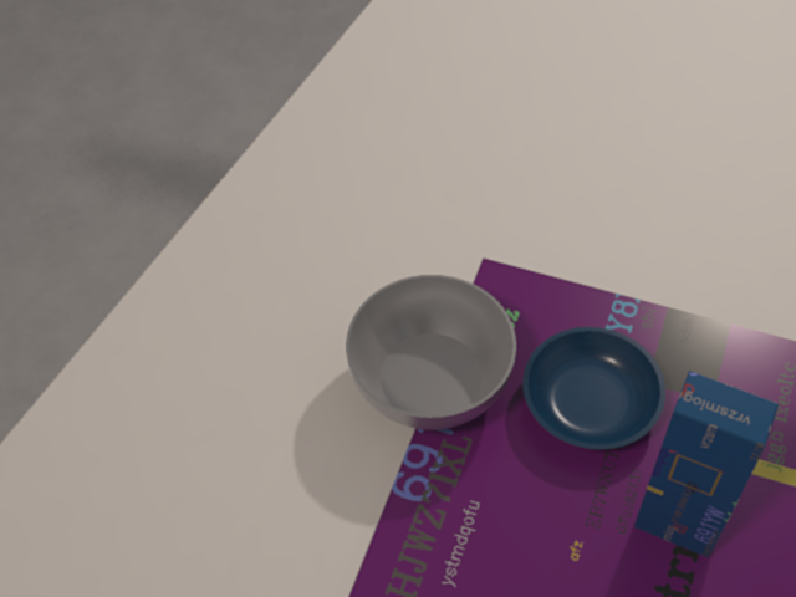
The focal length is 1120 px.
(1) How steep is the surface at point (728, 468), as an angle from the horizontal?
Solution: 90 deg
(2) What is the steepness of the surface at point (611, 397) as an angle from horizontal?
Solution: 0 deg
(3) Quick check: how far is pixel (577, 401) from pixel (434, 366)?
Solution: 8.5 centimeters
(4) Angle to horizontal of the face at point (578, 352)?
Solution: 40 deg
